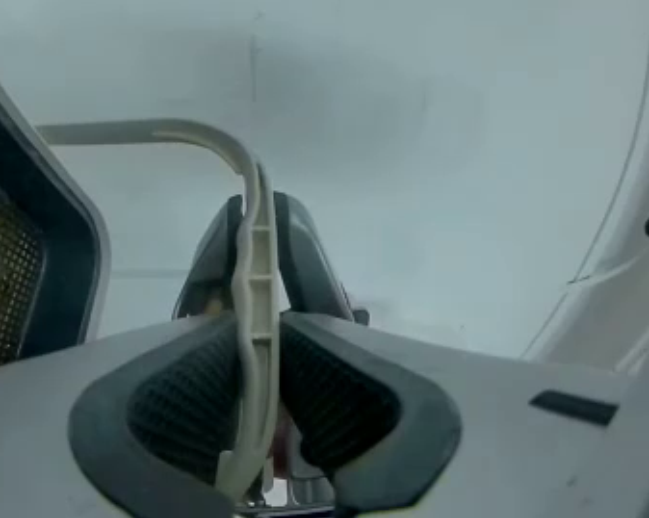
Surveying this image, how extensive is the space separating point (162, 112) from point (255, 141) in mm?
137

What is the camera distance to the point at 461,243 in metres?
0.602

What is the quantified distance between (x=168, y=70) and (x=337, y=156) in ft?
0.892

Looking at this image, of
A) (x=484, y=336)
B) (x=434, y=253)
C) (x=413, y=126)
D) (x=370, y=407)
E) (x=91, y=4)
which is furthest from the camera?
(x=484, y=336)

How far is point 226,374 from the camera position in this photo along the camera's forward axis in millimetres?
107

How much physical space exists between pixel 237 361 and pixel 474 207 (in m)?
0.567

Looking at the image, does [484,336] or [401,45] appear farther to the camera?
[484,336]

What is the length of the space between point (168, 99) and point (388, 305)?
57.3 cm

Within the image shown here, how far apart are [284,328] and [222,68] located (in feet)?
1.129

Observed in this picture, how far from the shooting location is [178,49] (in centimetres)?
26.8

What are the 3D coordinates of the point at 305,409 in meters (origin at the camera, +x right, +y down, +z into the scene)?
(-0.005, 0.057, 0.110)

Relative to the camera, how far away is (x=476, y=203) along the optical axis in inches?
21.75

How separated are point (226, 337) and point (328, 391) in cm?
3.9

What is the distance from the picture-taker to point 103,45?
23.3 cm

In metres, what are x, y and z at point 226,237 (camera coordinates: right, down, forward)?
(-0.043, -0.008, 0.125)

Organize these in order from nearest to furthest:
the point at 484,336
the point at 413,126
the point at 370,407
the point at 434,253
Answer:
1. the point at 370,407
2. the point at 413,126
3. the point at 434,253
4. the point at 484,336

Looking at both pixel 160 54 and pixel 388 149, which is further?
pixel 388 149

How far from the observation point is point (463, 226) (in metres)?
0.576

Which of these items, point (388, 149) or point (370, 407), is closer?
point (370, 407)

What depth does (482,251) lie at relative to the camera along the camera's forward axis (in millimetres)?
639

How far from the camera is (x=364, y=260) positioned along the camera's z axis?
1.819 ft

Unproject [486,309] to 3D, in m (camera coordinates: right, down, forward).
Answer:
(0.430, 0.146, 0.785)

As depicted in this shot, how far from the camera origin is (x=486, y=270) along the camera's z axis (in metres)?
0.683
